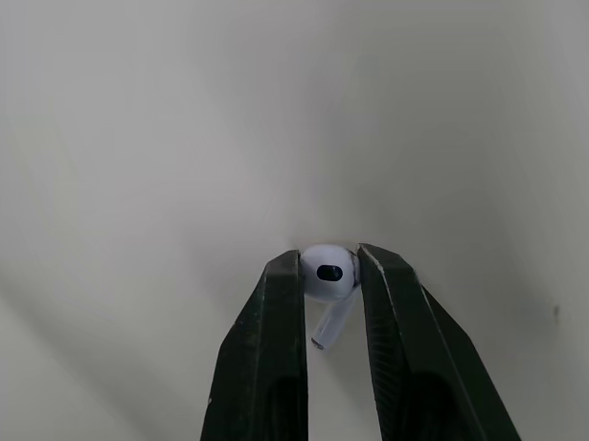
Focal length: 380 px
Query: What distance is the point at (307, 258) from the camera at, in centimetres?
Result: 9.8 cm
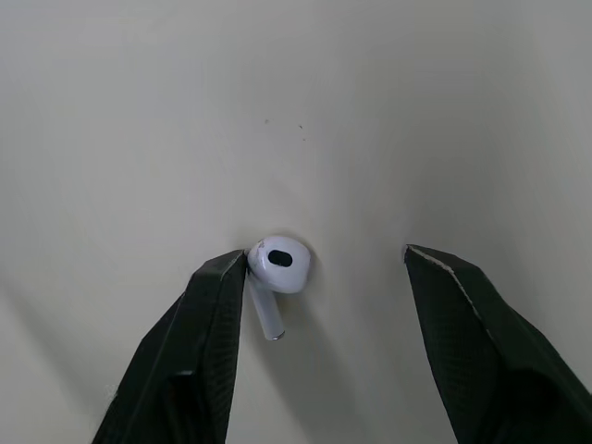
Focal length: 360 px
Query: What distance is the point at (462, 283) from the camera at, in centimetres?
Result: 7.3 cm
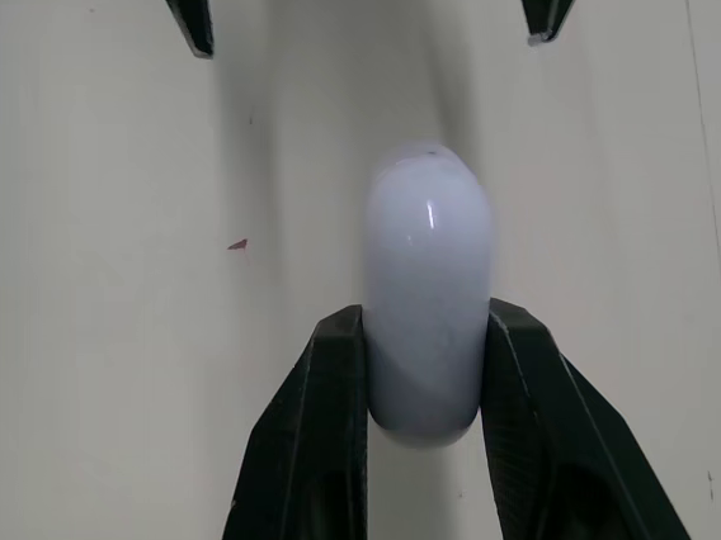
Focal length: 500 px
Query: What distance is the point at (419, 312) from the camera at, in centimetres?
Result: 7.5 cm
